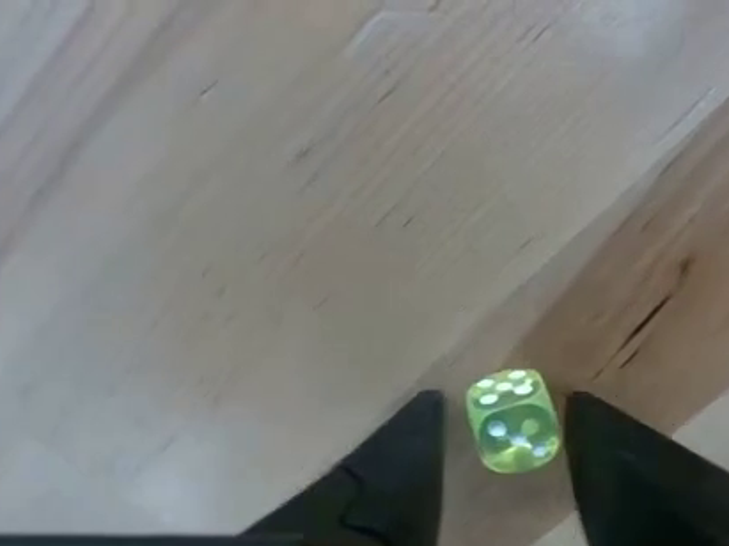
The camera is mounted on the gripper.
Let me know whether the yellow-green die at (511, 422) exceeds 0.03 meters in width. no
